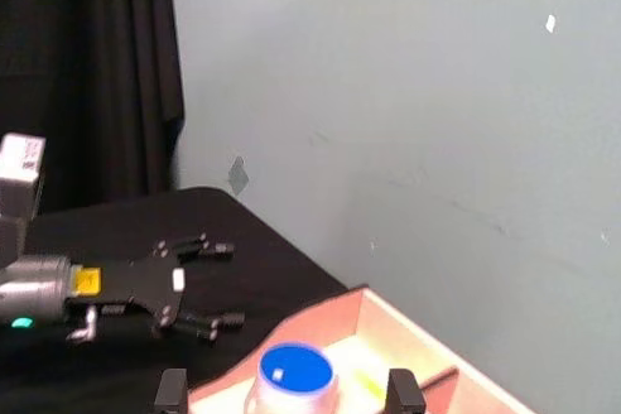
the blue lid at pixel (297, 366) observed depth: 13.8 in
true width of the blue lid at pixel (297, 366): 2.0 in
